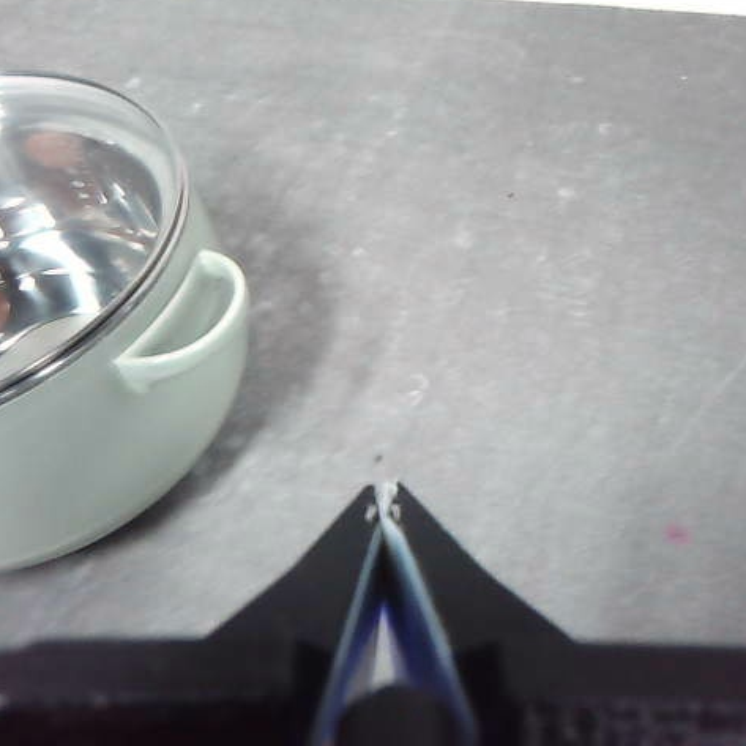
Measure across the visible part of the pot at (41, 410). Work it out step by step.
True size ≈ 24.7 cm
Edges: (57, 78), (57, 555)
Size in the image = 555 − 78 = 477 px
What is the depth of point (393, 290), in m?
0.47
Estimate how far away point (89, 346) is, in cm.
28.7
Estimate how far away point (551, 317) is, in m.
0.45
